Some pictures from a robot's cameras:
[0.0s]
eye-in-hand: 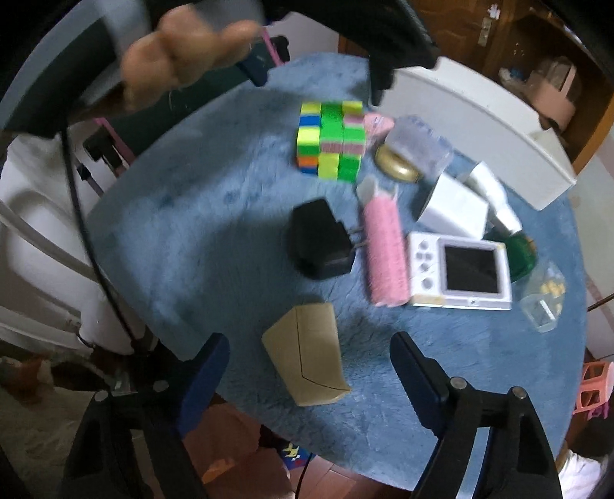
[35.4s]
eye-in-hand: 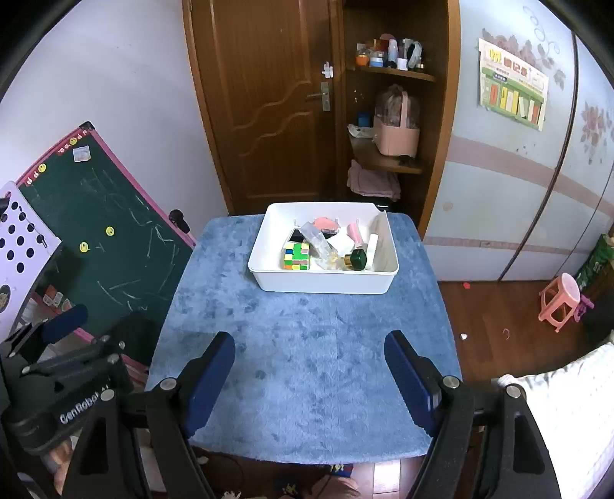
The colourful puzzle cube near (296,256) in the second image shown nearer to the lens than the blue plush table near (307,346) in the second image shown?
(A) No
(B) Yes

(A) No

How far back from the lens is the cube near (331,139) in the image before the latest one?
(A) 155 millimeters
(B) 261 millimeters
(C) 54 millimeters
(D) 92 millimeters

(A) 155 millimeters

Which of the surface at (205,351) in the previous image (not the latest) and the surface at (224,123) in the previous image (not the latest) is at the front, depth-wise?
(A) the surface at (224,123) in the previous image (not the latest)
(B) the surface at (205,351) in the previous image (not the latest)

(B) the surface at (205,351) in the previous image (not the latest)

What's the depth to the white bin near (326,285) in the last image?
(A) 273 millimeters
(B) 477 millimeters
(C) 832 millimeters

(B) 477 millimeters

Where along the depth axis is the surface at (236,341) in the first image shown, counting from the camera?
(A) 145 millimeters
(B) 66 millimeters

(A) 145 millimeters

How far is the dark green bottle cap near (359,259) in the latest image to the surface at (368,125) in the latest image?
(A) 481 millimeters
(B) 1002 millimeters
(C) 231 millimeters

(B) 1002 millimeters

